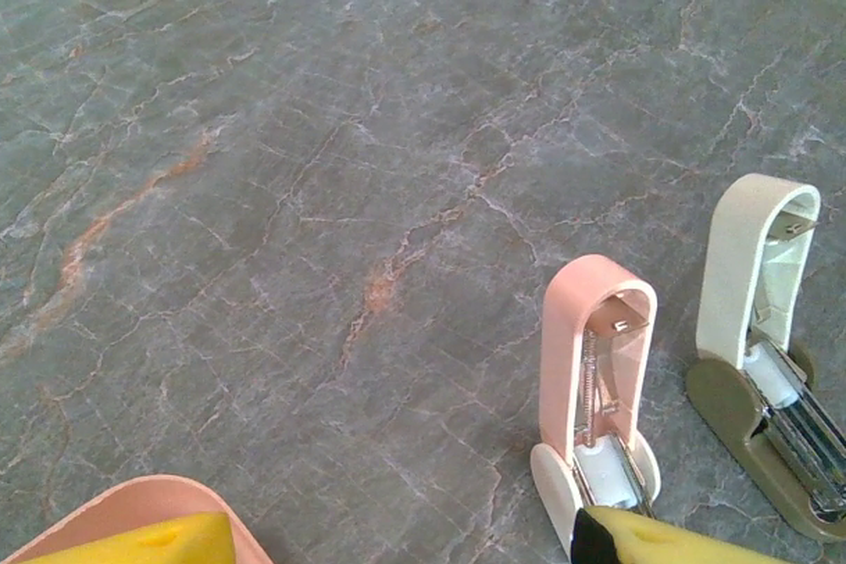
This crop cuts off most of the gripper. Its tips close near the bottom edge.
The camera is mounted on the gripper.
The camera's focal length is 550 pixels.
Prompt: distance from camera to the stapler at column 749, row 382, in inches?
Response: I'd estimate 6.4 in.

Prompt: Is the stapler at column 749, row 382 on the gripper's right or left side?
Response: Going by the photo, right.

